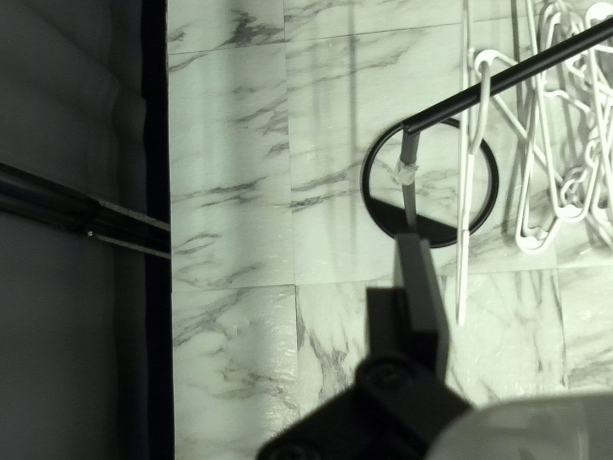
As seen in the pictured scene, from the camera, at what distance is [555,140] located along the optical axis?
0.697m

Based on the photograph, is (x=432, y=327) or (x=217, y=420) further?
(x=217, y=420)

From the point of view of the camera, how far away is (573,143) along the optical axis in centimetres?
69.2

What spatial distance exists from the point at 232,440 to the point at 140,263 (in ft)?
1.079

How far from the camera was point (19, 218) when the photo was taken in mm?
684

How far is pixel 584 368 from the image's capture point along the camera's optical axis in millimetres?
644

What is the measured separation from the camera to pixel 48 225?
0.733 m

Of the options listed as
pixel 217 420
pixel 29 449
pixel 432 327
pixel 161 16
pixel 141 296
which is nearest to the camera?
pixel 432 327

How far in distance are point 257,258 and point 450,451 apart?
67.5cm

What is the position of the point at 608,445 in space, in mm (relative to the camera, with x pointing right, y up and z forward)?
(38, -27, 72)

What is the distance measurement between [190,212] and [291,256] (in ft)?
0.467

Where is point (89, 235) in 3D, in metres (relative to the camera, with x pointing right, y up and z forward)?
(-0.282, -0.008, 0.813)

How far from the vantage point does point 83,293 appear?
783mm

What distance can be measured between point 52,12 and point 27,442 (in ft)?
1.640

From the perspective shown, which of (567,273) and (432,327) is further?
(567,273)

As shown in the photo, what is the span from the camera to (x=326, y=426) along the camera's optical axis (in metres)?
0.101

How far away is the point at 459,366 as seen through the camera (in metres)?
0.674

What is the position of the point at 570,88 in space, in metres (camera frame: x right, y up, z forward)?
(0.309, 0.165, 0.703)

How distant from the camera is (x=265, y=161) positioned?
30.20 inches

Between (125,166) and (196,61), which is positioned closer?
(196,61)

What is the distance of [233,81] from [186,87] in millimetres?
62

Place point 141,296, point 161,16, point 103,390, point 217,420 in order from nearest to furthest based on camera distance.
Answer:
point 217,420, point 103,390, point 161,16, point 141,296

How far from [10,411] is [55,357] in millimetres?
91
